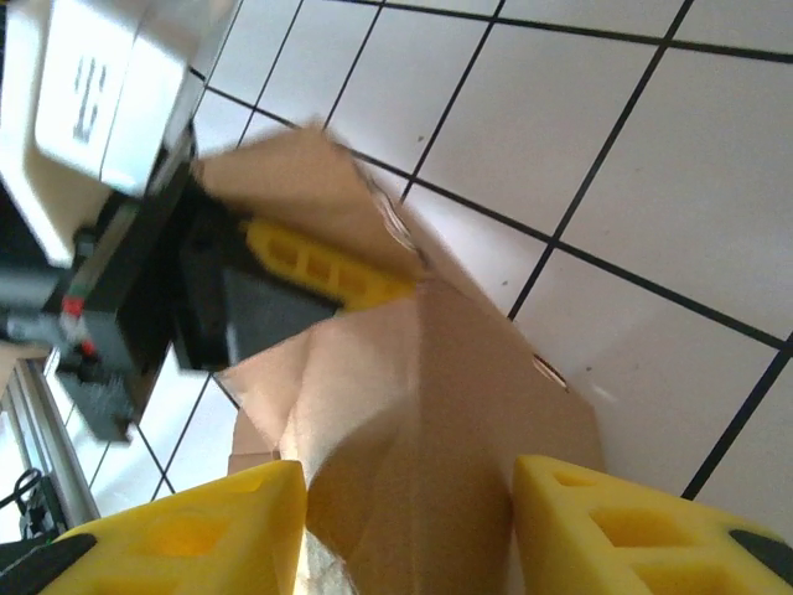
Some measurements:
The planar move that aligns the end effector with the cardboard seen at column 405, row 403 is 0 mm left and 18 mm up.
